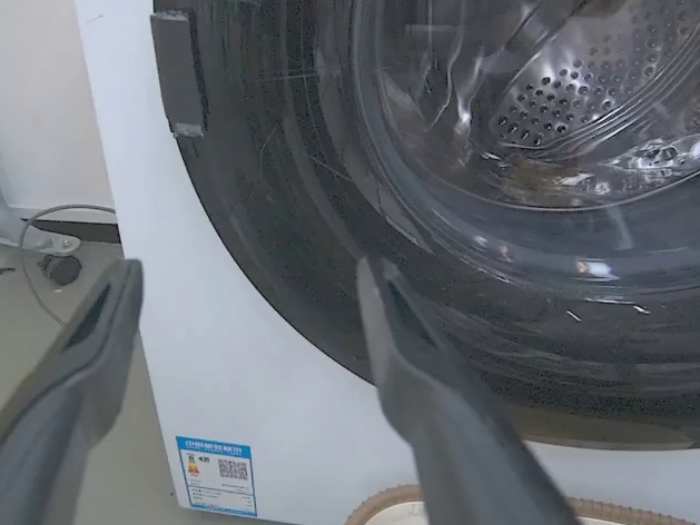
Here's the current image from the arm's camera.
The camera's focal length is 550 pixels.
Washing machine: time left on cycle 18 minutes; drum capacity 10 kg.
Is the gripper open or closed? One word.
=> Open
Order point column 329, row 456 and the washing machine door at column 334, row 224 by distance to the camera: which is closest?
=> washing machine door at column 334, row 224
Give me the depth of point column 563, row 70. In cm, please. Number only.
=> 33.4
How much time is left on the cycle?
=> 18 minutes
Depth reading at point column 523, row 103 in cm? Number only.
=> 34.5
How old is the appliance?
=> Can't tell from the photo.
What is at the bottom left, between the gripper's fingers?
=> It is a blue and white label with a QR code.
